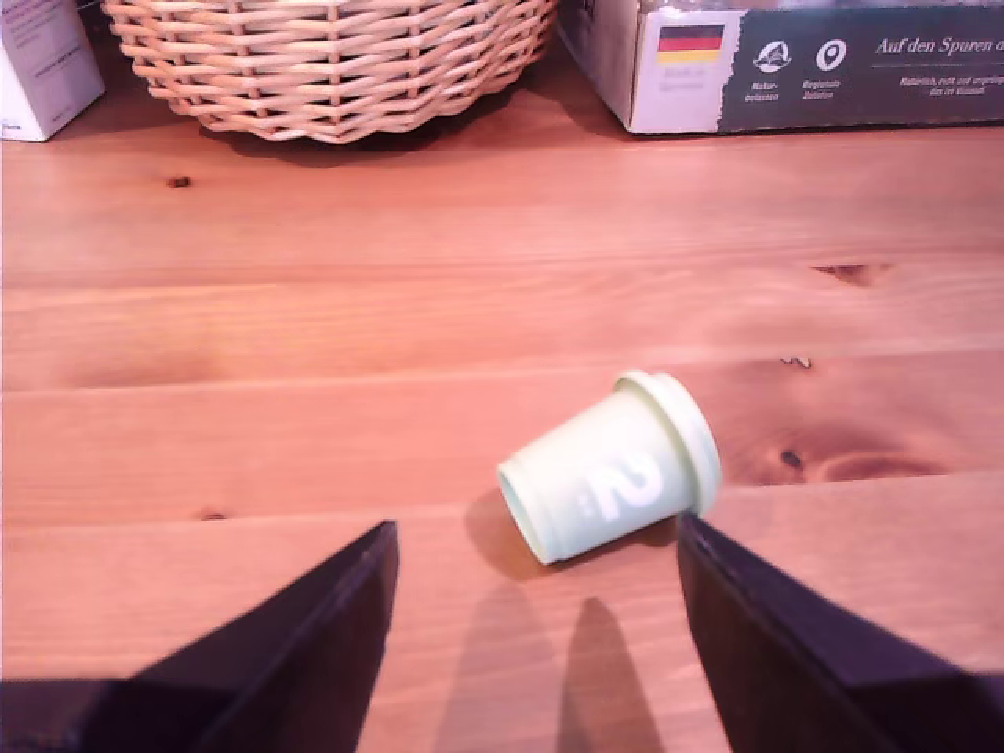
- Is the width of the cup shorter than 4cm? (Y/N)
- Y
- For the cup, the stationary target, which direction must the wicker basket @ column 336, row 71 be moved horizontally in the image?
- right
- Relative to the photo, should the wicker basket @ column 336, row 71 be pushed down or up so it arrives at the cup?
- down
- is the wicker basket @ column 336, row 71 farther from the camera than the cup or closer? one word please
- farther
